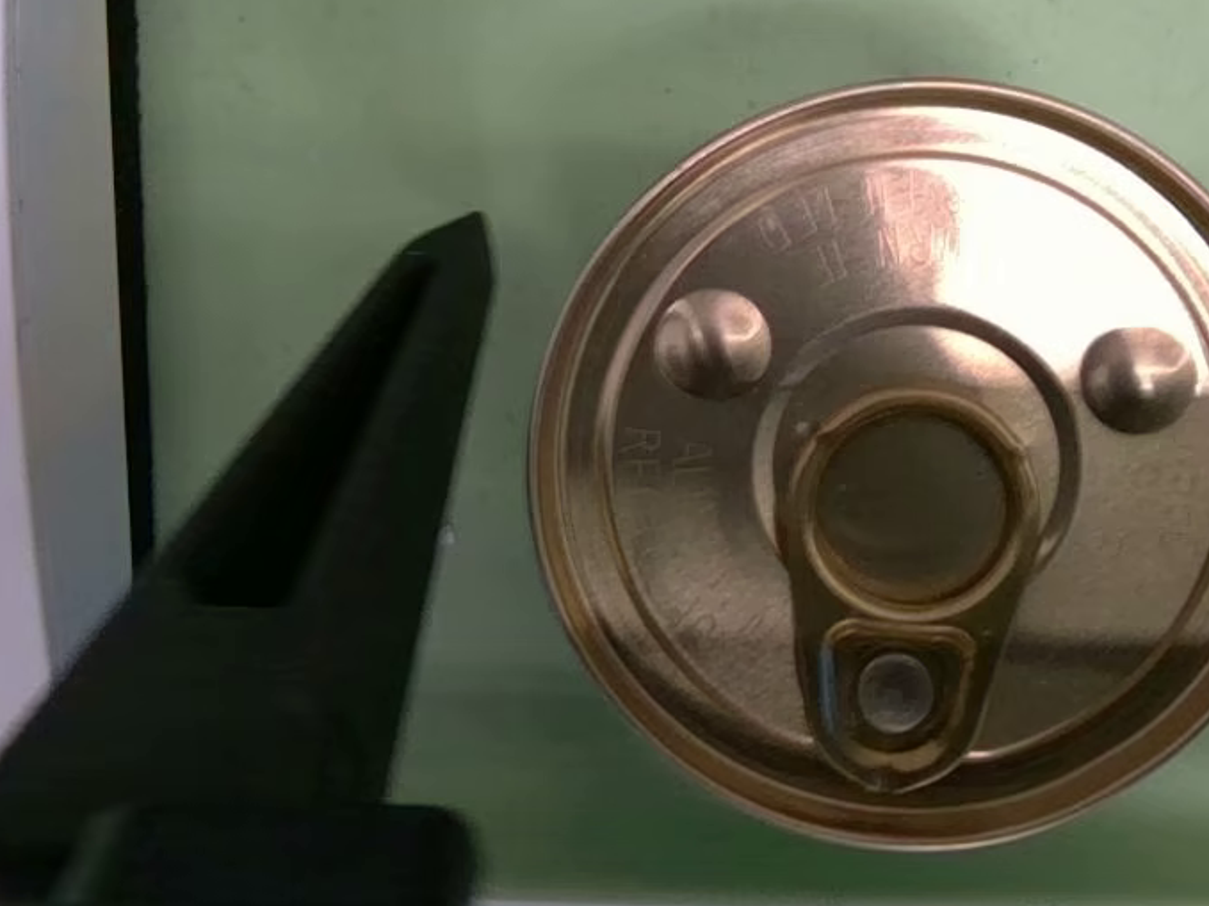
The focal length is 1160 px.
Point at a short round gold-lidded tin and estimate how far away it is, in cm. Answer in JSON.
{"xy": [925, 399], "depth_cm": 9.7}
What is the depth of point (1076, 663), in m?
0.10
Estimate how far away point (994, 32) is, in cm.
12.9
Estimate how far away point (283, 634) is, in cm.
7.1
